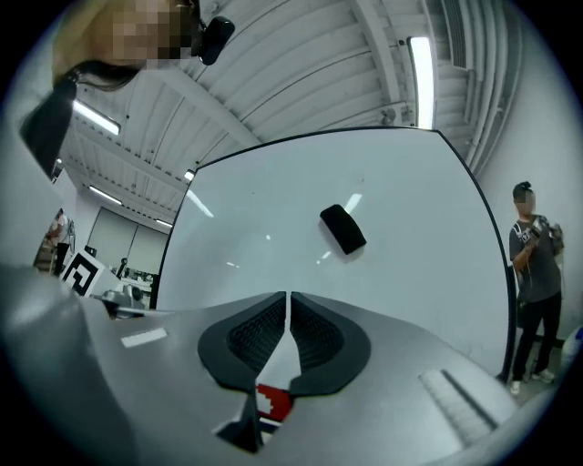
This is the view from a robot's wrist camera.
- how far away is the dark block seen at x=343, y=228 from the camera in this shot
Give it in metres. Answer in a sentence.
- From the lens, the dark block seen at x=343, y=228 is about 0.278 meters away.
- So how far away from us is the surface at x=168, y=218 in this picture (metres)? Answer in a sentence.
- Looking through the camera, the surface at x=168, y=218 is about 3.602 meters away.
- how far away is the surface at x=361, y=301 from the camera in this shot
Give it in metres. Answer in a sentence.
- Relative to the camera, the surface at x=361, y=301 sits at a depth of 0.232 meters.
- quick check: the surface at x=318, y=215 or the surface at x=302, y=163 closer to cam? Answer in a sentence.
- Of the two, the surface at x=318, y=215 and the surface at x=302, y=163, the one nearest the camera is the surface at x=318, y=215.
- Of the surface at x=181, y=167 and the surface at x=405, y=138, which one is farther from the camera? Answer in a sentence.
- Seen from the camera, of the surface at x=405, y=138 and the surface at x=181, y=167 the further one is the surface at x=181, y=167.
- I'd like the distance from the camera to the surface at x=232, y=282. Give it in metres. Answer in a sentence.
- In this image, the depth of the surface at x=232, y=282 is roughly 0.319 meters.
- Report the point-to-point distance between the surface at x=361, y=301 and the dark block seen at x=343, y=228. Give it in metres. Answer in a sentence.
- The actual distance between the surface at x=361, y=301 and the dark block seen at x=343, y=228 is close to 0.151 meters.
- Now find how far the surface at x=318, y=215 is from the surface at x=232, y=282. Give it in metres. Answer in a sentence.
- distance from the surface at x=232, y=282 to the surface at x=318, y=215 is roughly 0.272 meters
